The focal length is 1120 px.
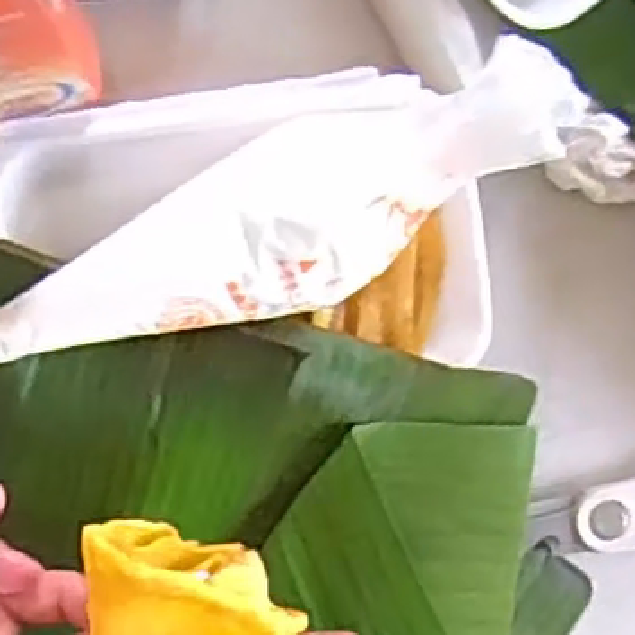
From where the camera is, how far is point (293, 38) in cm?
43.6

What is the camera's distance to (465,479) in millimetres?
433

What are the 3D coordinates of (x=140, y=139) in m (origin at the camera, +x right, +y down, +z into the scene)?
(-0.064, -0.065, 0.413)

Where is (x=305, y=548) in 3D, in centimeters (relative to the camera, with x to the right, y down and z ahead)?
(-0.4, 8.7, 42.0)

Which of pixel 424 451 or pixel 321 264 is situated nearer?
pixel 321 264

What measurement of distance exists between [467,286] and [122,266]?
12.6 cm

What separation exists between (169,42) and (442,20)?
0.339 feet

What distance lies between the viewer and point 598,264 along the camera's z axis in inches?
17.39

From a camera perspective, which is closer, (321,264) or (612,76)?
(321,264)

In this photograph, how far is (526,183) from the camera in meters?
0.437

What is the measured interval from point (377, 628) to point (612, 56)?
0.234m

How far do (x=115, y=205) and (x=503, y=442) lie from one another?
0.570 feet

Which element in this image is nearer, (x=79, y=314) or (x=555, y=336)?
(x=79, y=314)

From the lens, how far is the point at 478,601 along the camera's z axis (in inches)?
17.06

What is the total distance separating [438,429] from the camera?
43.1 centimetres

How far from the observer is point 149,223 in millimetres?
394

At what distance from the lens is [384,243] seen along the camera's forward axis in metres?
0.401

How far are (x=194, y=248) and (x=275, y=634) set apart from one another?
13.3 centimetres

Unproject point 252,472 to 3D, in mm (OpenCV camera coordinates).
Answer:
(-24, 57, 414)

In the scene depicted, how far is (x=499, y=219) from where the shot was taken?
0.438m

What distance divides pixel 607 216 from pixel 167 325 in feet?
0.585
